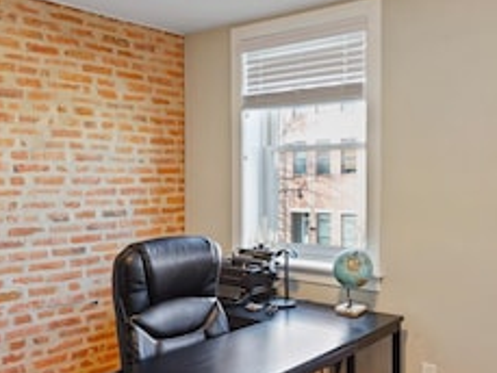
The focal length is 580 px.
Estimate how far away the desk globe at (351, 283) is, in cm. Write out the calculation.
Edge pixels: (353, 249), (353, 317)
Actual size ≈ 35.0 cm
Size in pixels = 317 - 249 = 68 px
Depth = focal length * actual size / size in pixels = 580 * 35.0 / 68 = 298.5 cm
